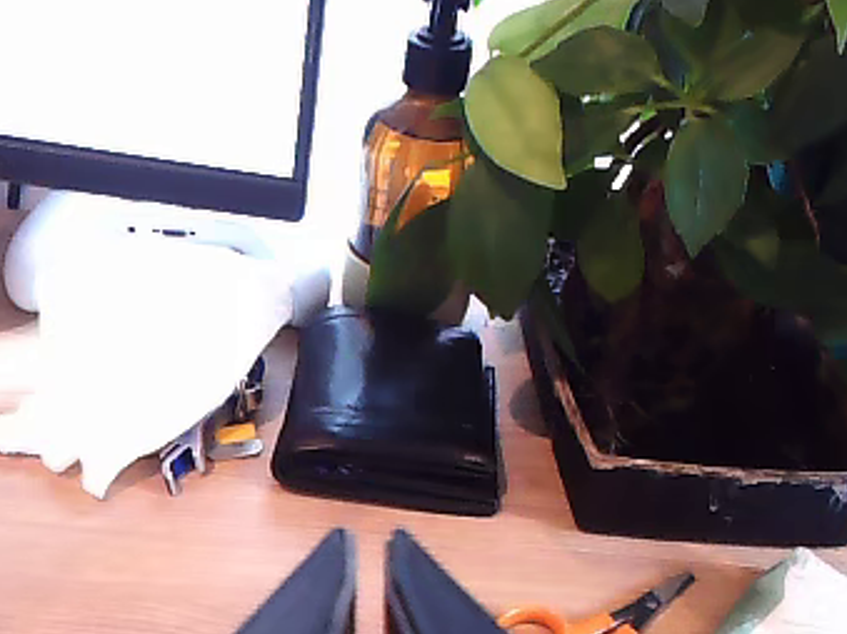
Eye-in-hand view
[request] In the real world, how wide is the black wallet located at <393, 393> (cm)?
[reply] 8.9
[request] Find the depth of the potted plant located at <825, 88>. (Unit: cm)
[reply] 35.3
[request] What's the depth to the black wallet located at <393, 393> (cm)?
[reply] 49.6
